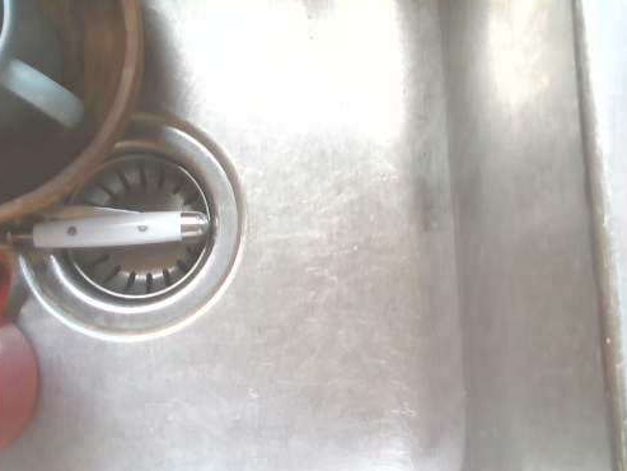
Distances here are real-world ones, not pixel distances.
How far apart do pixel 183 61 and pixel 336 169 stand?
0.332ft

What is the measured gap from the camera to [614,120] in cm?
21.3

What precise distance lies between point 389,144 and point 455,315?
0.097 meters

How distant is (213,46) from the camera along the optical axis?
41.5cm

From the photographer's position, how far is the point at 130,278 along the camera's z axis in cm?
42.2

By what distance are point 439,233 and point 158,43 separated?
0.182m

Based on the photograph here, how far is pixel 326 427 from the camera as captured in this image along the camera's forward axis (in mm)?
408

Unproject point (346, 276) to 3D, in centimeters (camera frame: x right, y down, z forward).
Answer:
(1.8, 2.2, 41.1)

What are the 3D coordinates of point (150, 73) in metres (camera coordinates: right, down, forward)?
(-0.088, -0.088, 0.416)

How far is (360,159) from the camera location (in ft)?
1.349

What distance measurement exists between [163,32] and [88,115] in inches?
2.48

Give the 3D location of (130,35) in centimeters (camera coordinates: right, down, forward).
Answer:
(-8.9, -9.8, 37.7)

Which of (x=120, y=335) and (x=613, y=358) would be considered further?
(x=120, y=335)

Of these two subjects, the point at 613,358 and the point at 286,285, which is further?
the point at 286,285

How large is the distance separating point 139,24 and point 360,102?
12.0 centimetres

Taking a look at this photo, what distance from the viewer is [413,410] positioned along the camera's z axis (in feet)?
1.338

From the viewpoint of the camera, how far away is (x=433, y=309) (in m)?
0.408

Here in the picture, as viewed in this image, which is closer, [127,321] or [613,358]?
[613,358]

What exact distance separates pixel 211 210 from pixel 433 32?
152mm

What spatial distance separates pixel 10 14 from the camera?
327 mm

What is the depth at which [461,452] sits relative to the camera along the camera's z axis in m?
0.406
